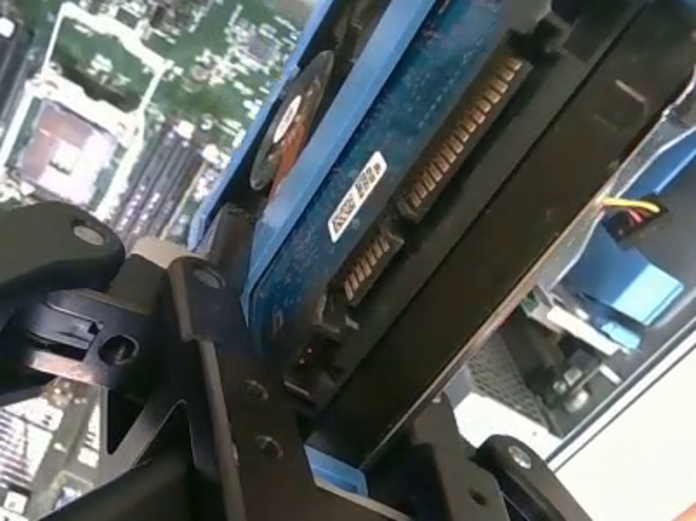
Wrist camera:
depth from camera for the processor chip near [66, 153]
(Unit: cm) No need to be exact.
44 cm or so.
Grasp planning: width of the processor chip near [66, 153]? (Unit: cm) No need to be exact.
5 cm wide.
